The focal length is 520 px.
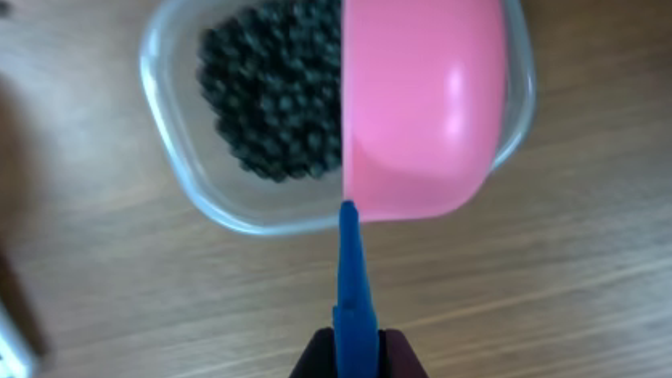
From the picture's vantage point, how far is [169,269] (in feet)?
1.089

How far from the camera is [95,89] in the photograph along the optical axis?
0.302 meters

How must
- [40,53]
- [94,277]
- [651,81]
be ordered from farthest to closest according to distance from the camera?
[94,277]
[40,53]
[651,81]

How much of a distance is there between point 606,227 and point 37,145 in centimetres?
33.9

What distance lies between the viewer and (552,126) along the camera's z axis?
0.284 meters

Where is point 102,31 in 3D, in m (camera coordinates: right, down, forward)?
(-0.130, -0.088, 0.292)

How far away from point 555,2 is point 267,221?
0.187 meters

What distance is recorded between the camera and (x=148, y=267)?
33.3 cm

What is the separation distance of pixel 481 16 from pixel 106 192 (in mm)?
277

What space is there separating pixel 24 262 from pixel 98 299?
51 millimetres

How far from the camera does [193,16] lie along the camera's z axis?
0.733 feet

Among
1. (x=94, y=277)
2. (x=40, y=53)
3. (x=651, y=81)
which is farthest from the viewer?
(x=94, y=277)

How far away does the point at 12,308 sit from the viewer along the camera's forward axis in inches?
13.79

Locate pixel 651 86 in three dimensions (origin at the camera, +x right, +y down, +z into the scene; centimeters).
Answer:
(17.2, -5.6, 27.2)

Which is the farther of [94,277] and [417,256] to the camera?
[94,277]

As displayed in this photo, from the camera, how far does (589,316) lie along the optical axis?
316mm

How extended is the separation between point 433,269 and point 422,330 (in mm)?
42

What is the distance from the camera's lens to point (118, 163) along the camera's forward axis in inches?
12.38

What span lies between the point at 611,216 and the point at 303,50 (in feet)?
0.655

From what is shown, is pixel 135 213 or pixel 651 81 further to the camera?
pixel 135 213

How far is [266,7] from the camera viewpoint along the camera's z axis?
23.9 centimetres

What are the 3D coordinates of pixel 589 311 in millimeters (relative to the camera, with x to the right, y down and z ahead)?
(155, 75, 314)
